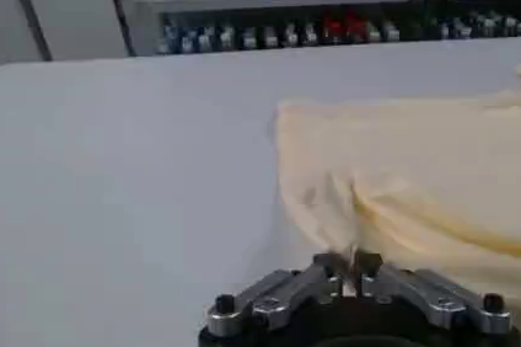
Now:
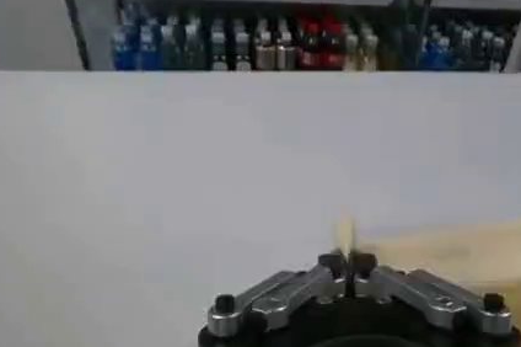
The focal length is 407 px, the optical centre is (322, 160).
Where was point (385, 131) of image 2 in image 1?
[370, 85]
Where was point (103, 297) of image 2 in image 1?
[127, 190]
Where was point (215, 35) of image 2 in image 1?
[247, 40]
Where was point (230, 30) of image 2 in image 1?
[261, 35]
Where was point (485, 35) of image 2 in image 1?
[508, 22]
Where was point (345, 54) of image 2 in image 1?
hidden
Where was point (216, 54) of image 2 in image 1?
hidden
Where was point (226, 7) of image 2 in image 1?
[258, 16]
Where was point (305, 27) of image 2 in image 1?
[329, 28]
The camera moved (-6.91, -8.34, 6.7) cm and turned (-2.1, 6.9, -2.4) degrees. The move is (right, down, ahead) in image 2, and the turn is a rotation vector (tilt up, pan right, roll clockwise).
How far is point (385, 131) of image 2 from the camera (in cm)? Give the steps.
Same point in image 1: (370, 85)
Lens distortion: small
With the camera's turn undone = (370, 85) rotated by (2.1, -6.9, 2.4) degrees = (324, 71)
Parallax in x = 324 - 385 = -61 px
Pixels from centre = 324 - 322 = 2 px
Depth = (focal length * move right - pixels from centre * move ahead) / parallax = (407 * (-6.91) - 2 * 6.7) / (-61) = (-2812.37 - 13.4) / (-61) = -2825.77 / (-61) = 46.3 cm
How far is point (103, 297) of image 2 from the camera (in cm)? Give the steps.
Same point in image 1: (127, 190)
Lens distortion: small
With the camera's turn undone = (127, 190) rotated by (2.1, -6.9, 2.4) degrees = (62, 167)
Parallax in y = 167 - 297 = -130 px
Pixels from centre = 167 - 160 = 7 px
Depth = (focal length * move down - pixels from centre * move ahead) / parallax = (407 * (-8.34) - 7 * 6.7) / (-130) = (-3394.38 - 46.9) / (-130) = -3441.28 / (-130) = 26.5 cm
